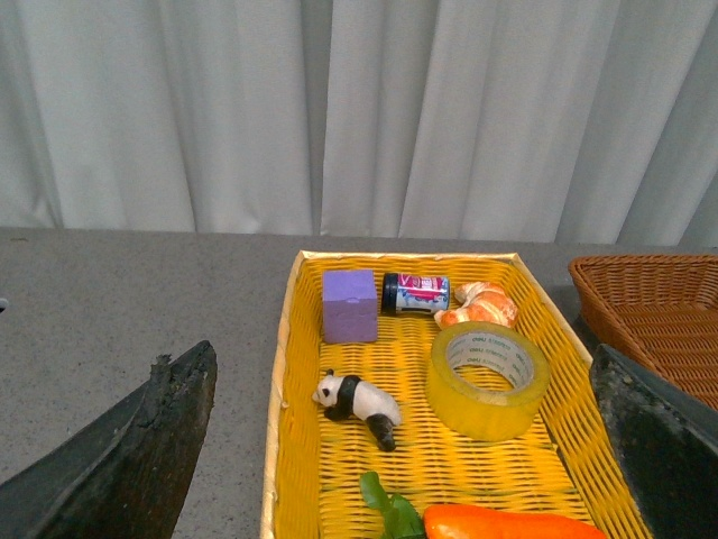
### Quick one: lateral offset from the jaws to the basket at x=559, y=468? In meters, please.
right: 0.163 meters

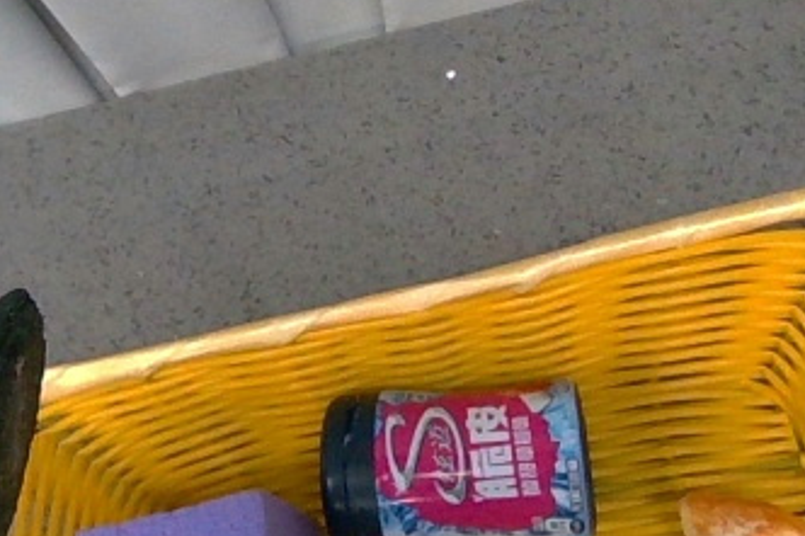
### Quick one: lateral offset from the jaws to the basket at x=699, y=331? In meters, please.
right: 0.103 meters

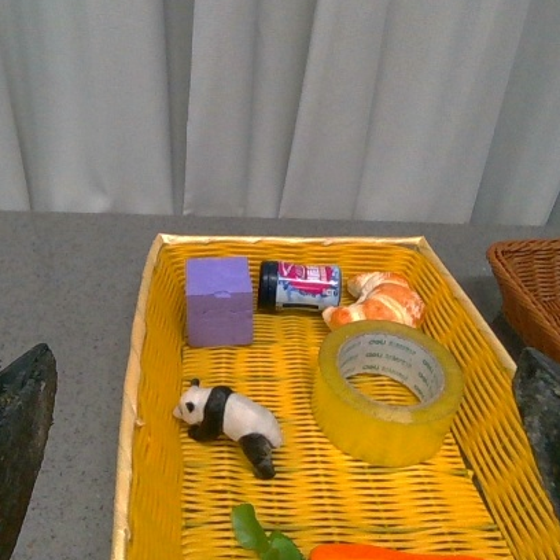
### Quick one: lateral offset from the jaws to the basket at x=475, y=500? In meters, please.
right: 0.163 meters

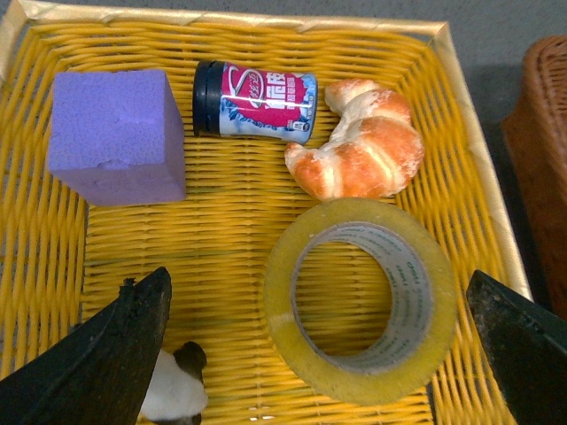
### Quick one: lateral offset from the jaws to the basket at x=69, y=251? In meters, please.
left: 0.139 meters

